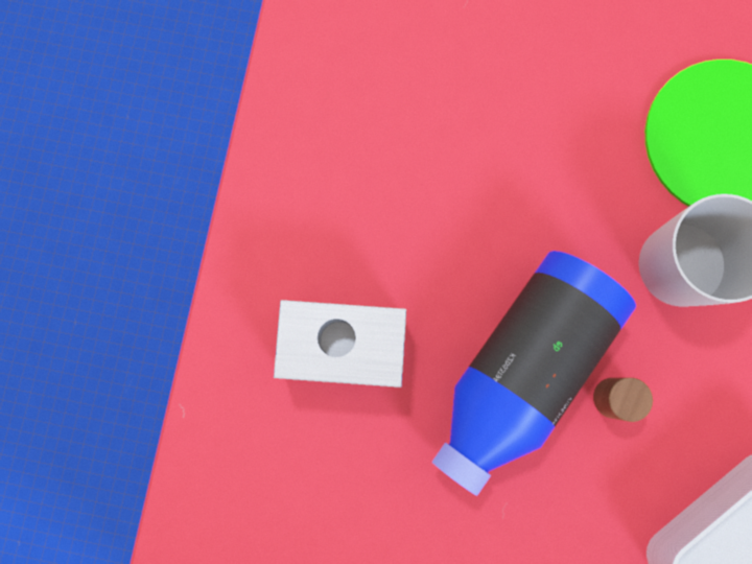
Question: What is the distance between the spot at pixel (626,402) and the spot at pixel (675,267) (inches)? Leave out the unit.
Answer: 3.1

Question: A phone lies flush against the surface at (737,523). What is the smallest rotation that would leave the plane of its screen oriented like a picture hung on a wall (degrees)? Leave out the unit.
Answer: 90

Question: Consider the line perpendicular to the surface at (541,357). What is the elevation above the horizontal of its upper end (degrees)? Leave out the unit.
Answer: 84

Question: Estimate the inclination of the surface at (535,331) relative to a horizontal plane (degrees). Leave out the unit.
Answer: 27

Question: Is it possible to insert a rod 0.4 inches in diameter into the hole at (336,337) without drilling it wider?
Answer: Yes

